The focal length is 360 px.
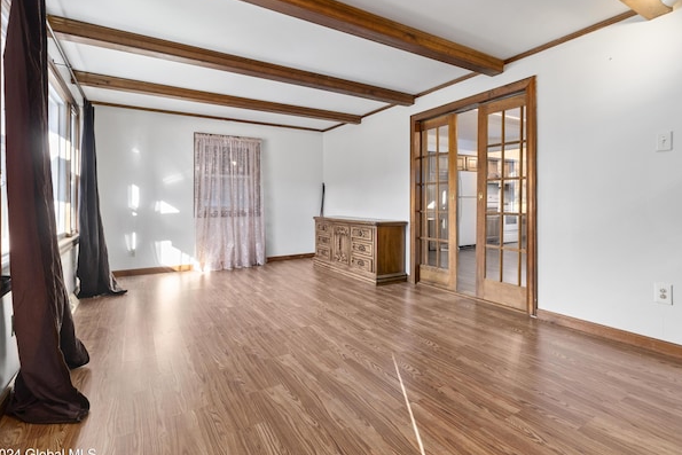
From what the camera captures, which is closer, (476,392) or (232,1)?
(476,392)

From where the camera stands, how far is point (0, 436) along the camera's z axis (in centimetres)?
163

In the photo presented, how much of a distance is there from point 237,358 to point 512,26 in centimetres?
333

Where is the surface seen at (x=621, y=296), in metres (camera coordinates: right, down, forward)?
(2.18, 0.54, 2.72)

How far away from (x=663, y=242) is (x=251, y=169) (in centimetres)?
545

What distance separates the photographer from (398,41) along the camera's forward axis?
2875mm

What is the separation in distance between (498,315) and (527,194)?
1192 millimetres

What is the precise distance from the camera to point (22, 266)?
1.75 m

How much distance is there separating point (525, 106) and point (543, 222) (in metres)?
1.14

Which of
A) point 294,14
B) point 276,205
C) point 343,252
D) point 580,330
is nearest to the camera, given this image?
point 294,14

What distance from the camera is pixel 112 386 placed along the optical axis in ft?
6.84

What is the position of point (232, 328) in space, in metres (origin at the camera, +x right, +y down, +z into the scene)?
(-0.93, 0.87, 3.05)

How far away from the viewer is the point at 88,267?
4.10 meters

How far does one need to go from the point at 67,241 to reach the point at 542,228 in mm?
4739

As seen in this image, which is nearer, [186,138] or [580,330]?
[580,330]

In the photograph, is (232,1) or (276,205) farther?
(276,205)

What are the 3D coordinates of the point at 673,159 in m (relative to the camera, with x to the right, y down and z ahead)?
(2.32, -0.47, 2.45)

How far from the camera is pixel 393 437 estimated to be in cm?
162

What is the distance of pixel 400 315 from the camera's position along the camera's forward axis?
340 centimetres

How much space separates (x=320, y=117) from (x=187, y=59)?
259 centimetres

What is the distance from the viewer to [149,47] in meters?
3.07

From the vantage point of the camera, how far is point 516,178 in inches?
138

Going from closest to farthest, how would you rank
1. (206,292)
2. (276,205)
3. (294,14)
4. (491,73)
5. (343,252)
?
(294,14) → (491,73) → (206,292) → (343,252) → (276,205)
